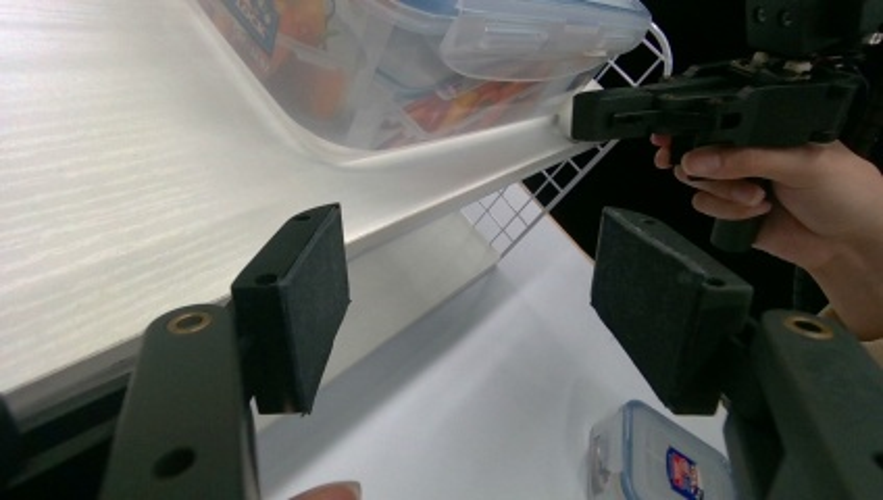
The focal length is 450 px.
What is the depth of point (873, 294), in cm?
26.8
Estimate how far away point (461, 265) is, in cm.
43.3
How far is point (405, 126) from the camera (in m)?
0.17
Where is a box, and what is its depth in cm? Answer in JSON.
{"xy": [654, 463], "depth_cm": 35.3}
